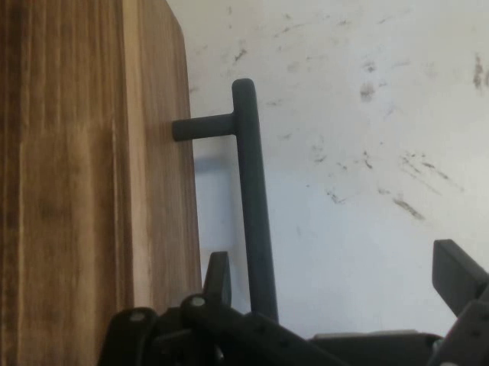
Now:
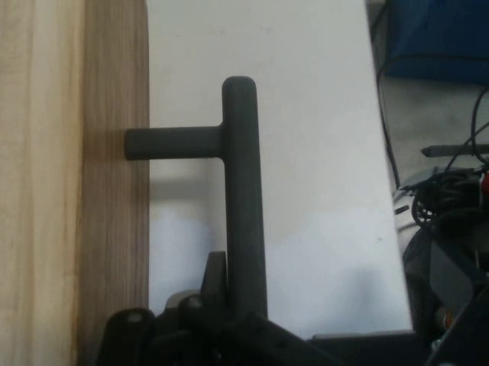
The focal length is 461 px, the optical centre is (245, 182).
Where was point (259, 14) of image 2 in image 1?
out of view
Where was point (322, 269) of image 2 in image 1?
out of view
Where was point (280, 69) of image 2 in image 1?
out of view
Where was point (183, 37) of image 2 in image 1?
out of view
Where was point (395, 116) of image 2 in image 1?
out of view
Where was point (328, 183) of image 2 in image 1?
out of view
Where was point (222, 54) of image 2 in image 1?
out of view
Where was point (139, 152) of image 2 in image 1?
moved
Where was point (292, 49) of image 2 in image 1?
out of view
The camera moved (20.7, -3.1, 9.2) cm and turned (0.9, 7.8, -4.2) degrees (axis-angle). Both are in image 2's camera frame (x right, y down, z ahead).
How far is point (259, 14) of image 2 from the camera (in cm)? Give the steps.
Match in image 1: out of view, so can't triangulate
Estimated depth ≈ 27.9 cm
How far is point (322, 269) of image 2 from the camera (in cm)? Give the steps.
Match in image 1: out of view, so can't triangulate
Estimated depth ≈ 24.6 cm
